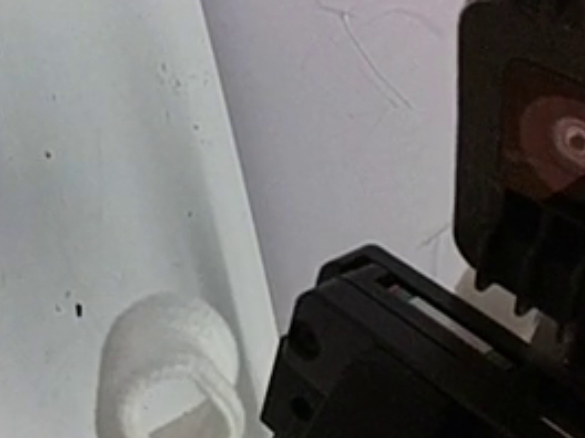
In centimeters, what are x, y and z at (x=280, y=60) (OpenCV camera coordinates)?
(-0.9, -13.1, 61.9)

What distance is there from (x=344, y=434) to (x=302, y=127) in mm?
521

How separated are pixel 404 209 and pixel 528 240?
21.72 inches

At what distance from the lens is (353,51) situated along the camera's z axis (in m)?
0.616

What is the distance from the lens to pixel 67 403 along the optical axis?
0.247 metres

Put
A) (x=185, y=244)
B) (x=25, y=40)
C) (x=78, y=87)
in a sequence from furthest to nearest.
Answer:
(x=185, y=244), (x=78, y=87), (x=25, y=40)

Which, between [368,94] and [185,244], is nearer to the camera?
[185,244]

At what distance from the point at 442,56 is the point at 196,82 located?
8.72 inches

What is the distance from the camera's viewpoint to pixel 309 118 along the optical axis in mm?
629

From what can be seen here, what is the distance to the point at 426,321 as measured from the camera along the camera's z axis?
0.141m

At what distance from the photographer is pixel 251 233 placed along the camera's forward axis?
618 mm

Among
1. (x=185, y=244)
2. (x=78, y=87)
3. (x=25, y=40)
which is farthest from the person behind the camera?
(x=185, y=244)

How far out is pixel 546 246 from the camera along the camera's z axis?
0.314 ft

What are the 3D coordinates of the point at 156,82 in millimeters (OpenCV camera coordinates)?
(-78, -79, 426)

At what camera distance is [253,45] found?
0.617 metres

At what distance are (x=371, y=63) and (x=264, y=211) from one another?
0.155 m

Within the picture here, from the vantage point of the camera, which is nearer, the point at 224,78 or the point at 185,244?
the point at 185,244

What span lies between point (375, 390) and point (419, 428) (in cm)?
1.1

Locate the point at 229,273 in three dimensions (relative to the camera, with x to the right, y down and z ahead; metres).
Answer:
(-0.043, 0.037, 0.515)

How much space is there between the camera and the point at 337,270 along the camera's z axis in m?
0.154

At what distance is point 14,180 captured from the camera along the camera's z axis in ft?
0.784

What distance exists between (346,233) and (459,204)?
548 mm
